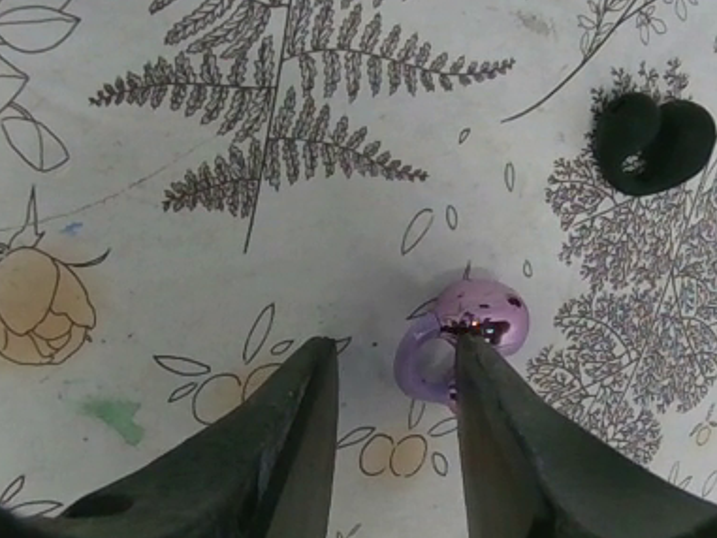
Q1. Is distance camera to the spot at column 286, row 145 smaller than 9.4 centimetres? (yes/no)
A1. no

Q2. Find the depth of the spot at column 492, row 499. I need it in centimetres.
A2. The depth is 9.1 centimetres.

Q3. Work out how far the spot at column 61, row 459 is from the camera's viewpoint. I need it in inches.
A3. Estimated at 5.3 inches.

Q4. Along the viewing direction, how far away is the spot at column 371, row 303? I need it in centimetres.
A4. Estimated at 15.5 centimetres.

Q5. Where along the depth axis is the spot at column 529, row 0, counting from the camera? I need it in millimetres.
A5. 154 millimetres.

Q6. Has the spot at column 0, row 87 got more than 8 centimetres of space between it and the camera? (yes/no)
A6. yes

